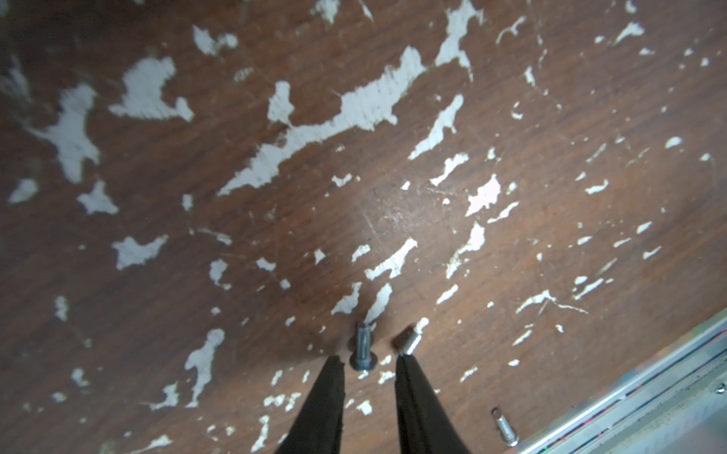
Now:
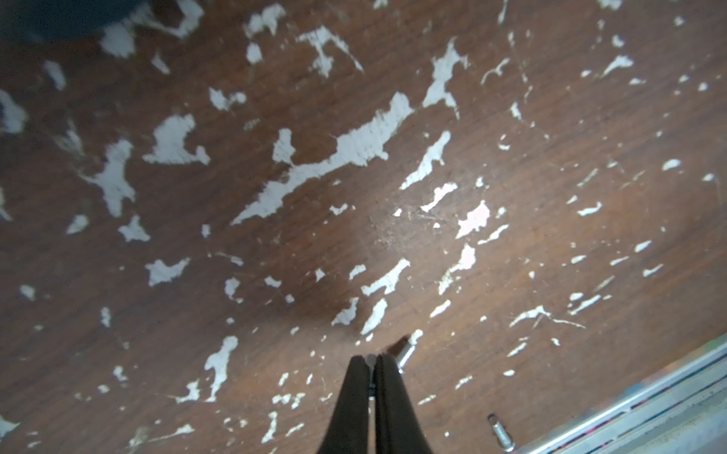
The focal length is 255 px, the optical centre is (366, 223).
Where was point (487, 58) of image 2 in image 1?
[503, 15]
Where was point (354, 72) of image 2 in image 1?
[362, 19]
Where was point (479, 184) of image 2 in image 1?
[491, 156]
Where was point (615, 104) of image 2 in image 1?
[625, 75]
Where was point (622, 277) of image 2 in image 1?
[624, 260]
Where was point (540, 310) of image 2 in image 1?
[546, 295]
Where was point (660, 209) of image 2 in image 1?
[661, 189]
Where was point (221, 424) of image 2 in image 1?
[204, 433]
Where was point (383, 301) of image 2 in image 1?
[388, 286]
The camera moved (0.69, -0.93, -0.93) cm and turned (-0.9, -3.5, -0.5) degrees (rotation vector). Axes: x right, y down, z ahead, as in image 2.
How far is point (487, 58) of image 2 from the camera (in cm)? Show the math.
Same point in image 1: (503, 15)
Lens distortion: small, but non-square pixels can throw off triangulation
Depth by eye ≈ 8.1 cm
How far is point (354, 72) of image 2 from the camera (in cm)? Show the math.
Same point in image 1: (362, 19)
Lens distortion: small, but non-square pixels can throw off triangulation
Depth by eye ≈ 7.5 cm
